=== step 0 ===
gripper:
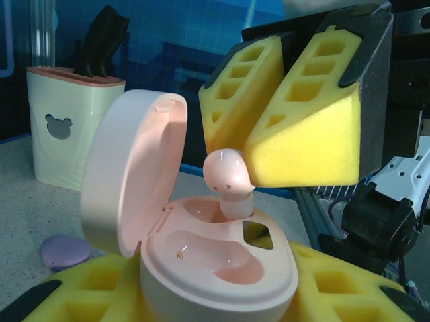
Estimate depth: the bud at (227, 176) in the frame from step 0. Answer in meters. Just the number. 0.08
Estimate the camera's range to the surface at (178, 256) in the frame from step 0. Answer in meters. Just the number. 0.07
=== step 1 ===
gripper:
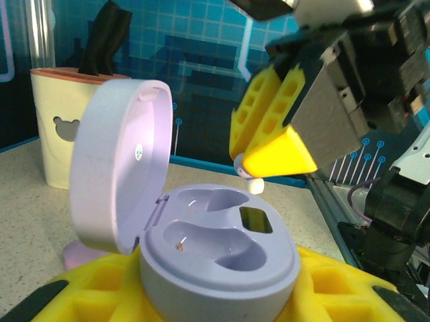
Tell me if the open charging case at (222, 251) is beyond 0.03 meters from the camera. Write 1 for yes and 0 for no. 1
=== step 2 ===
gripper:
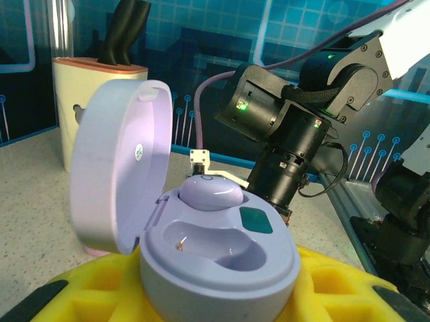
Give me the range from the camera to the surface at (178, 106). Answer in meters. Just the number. 0.70
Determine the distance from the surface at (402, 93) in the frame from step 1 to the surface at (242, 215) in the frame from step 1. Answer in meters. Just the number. 0.12
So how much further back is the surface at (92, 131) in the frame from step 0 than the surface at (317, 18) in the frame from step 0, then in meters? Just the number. 0.33
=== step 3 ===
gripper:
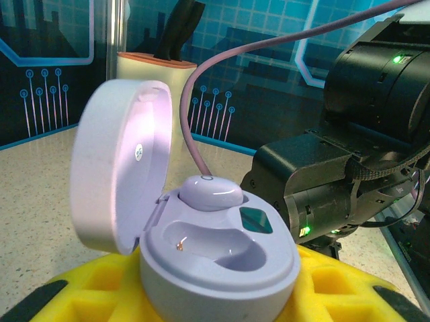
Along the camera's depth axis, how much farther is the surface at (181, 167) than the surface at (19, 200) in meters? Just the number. 0.18
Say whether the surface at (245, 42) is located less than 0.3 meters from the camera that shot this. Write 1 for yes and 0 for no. 0
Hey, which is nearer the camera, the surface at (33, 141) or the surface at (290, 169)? surface at (290, 169)
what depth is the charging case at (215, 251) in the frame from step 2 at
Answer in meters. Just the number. 0.07
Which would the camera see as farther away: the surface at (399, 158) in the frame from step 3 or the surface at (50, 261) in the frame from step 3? surface at (50, 261) in the frame from step 3
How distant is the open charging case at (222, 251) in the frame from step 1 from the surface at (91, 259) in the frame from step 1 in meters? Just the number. 0.29
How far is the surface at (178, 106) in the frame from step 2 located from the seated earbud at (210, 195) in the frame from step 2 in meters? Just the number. 0.65
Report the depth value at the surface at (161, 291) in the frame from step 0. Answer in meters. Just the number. 0.05
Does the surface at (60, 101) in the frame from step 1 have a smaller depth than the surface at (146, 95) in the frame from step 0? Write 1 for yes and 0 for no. 0
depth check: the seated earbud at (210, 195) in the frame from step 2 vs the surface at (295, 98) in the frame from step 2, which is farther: surface at (295, 98) in the frame from step 2
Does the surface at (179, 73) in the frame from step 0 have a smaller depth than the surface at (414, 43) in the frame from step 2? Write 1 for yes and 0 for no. 0
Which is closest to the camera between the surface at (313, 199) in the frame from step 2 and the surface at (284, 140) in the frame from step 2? surface at (284, 140) in the frame from step 2
